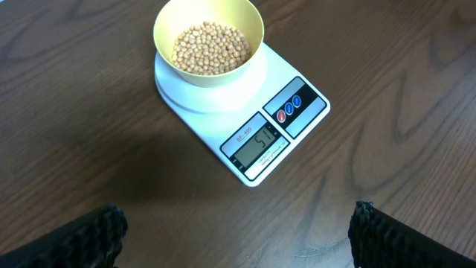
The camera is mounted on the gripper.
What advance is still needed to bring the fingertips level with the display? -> 186mm
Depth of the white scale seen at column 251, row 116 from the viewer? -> 293mm
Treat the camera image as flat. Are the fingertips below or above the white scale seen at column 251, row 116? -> Below
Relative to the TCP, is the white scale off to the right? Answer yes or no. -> Yes
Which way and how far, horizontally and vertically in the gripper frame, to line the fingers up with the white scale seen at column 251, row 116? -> 15mm right, 37mm down
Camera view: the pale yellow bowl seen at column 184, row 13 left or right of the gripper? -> Left
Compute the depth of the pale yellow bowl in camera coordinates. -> 288mm
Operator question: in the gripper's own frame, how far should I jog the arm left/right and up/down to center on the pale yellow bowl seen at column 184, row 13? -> 67mm left, 75mm up
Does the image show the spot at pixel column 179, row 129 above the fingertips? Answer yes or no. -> Yes
